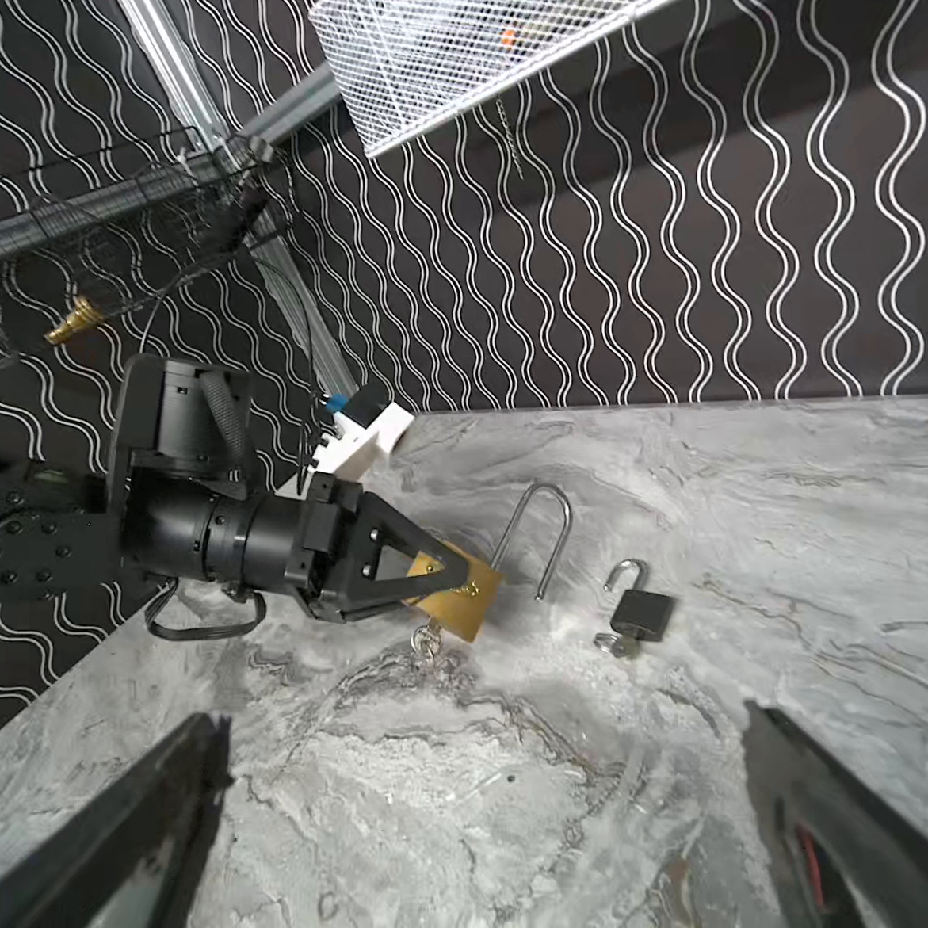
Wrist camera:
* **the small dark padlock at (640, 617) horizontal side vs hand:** right
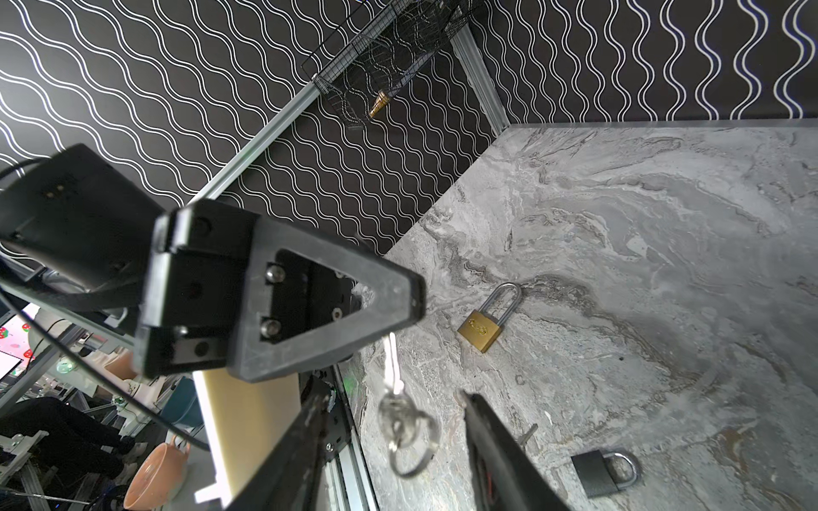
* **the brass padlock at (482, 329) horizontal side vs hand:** right
